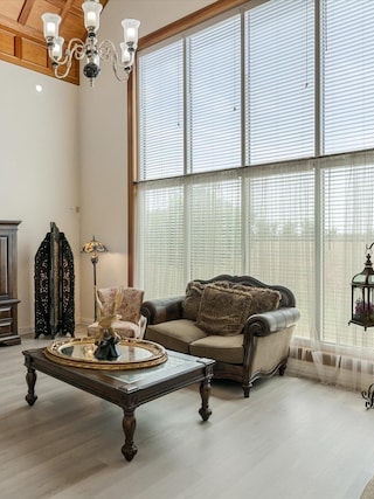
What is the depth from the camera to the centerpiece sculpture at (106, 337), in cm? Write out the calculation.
Edge pixels: (108, 314), (107, 361)
Physical size across the line of sight ~ 38.1 cm
Size in the image = sqrt((108 - 107)**2 + (361 - 314)**2) = 47 px
Focal length ~ 410 px
Depth = focal length * physical size / size in the image = 410 * 38.1 / 47 = 332.4 cm
